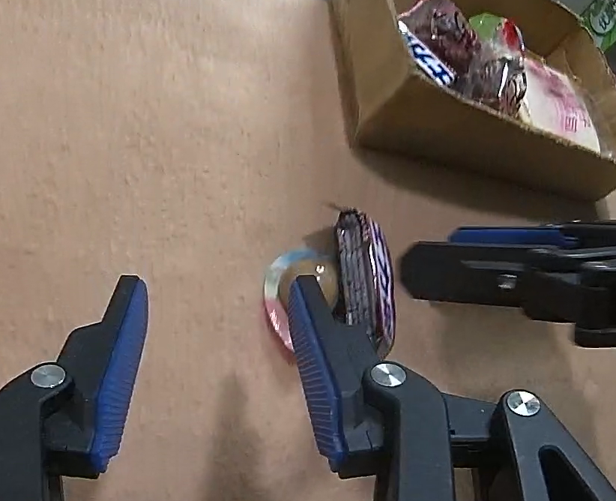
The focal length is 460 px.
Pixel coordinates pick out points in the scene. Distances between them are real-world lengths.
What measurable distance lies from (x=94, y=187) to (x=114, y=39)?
8.7cm

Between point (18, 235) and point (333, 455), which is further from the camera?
point (18, 235)

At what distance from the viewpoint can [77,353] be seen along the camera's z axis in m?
0.082

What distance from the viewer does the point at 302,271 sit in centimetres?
19.7

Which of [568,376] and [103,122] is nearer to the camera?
[103,122]

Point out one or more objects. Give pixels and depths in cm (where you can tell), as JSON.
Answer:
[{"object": "small jelly cup", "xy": [278, 294]}, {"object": "tan-covered desk", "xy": [18, 136], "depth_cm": 16.5}]

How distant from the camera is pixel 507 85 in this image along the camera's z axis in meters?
0.243

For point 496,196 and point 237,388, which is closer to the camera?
point 237,388

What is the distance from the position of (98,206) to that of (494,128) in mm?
191

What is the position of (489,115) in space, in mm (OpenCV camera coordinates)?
(90, -61, 204)

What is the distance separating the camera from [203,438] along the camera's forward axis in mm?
161

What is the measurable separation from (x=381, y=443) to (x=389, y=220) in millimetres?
169

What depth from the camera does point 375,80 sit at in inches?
8.55

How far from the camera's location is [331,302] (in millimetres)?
186

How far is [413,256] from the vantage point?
147mm

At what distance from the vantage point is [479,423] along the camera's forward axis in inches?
3.18

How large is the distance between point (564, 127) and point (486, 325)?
146 millimetres

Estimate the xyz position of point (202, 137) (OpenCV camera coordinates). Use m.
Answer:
(-0.049, -0.052, 0.205)
